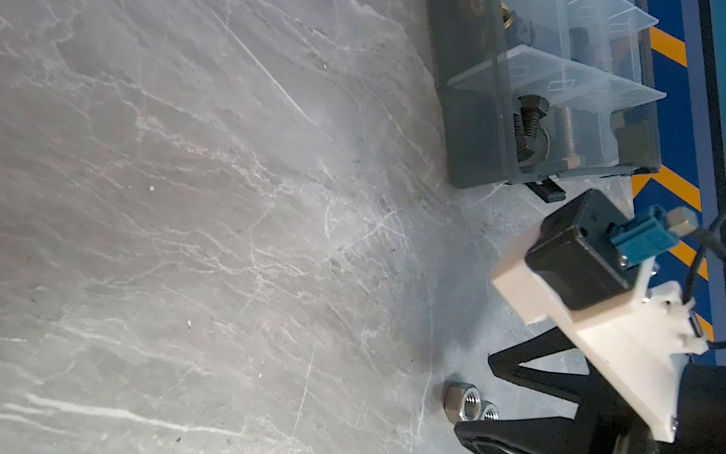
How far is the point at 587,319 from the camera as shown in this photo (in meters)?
0.18

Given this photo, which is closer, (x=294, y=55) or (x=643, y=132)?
(x=294, y=55)

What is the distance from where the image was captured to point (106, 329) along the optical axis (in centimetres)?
15.2

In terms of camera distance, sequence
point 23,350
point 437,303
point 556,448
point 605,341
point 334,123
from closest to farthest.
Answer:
point 23,350, point 605,341, point 556,448, point 334,123, point 437,303

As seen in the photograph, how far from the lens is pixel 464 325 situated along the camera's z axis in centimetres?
30.5

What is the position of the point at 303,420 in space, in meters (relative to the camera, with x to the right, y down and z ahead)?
(-0.029, 0.087, 0.205)

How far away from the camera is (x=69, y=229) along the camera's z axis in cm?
15.0

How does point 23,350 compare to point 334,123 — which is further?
point 334,123

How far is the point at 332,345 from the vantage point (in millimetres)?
223

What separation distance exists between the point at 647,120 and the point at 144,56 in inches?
18.39

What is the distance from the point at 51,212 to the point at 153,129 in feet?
0.16

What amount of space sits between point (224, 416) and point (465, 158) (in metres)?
0.21

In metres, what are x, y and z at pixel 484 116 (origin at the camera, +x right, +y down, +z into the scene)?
(0.072, -0.061, 0.289)

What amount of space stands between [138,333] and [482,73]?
0.768 feet

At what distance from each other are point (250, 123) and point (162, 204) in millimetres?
56

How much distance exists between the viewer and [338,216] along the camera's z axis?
0.24 metres

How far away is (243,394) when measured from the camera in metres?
0.19

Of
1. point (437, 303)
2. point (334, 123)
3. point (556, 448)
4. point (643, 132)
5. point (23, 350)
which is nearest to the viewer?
point (23, 350)

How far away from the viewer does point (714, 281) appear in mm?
598

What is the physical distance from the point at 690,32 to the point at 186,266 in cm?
66.8

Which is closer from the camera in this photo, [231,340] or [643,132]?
[231,340]

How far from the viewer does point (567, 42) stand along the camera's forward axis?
329mm

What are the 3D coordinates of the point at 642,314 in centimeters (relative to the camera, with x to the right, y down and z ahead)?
(11.0, 3.3, 18.3)
